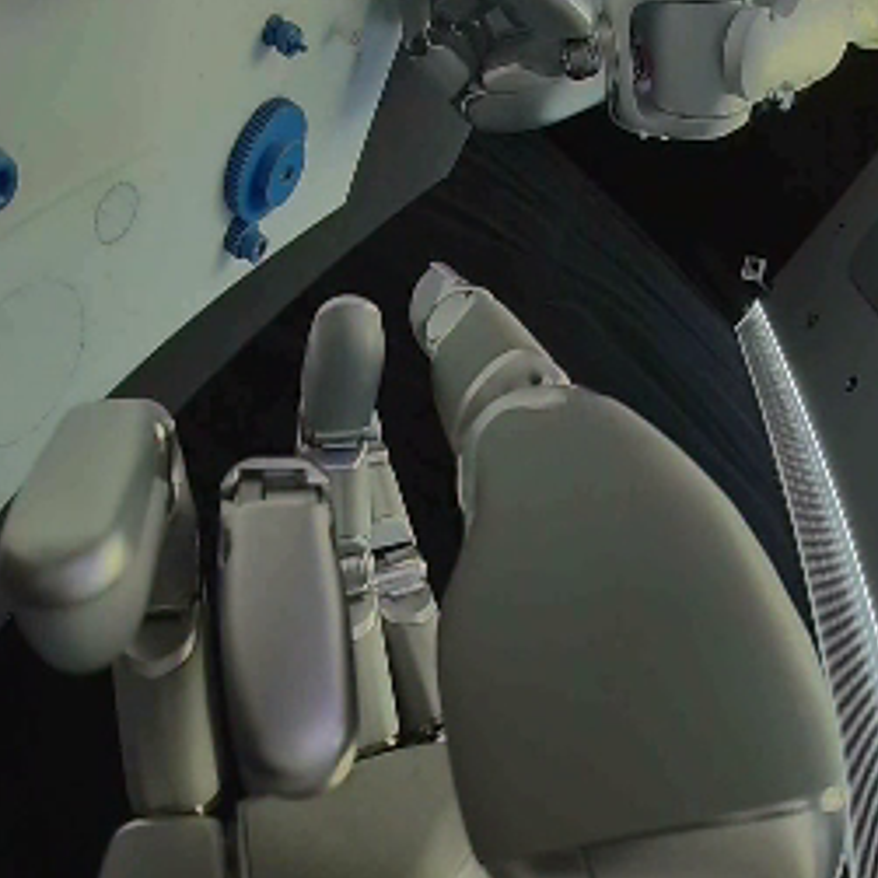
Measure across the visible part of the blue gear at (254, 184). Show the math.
True span ≈ 7.3 cm
Edges: (228, 238), (294, 106)
Span in the image = sqrt((294 - 228)^2 + (238 - 106)^2) = 148 px
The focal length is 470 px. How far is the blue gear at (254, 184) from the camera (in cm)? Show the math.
Depth = focal length * true span / span in the image = 470 * 7.3 / 148 = 23.2 cm
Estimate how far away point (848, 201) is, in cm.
226.4
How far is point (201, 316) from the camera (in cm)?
27.6
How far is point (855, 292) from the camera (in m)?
2.061
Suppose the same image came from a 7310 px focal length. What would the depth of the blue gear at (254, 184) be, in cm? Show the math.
Depth = focal length * true span / span in the image = 7310 * 7.3 / 148 = 360.6 cm
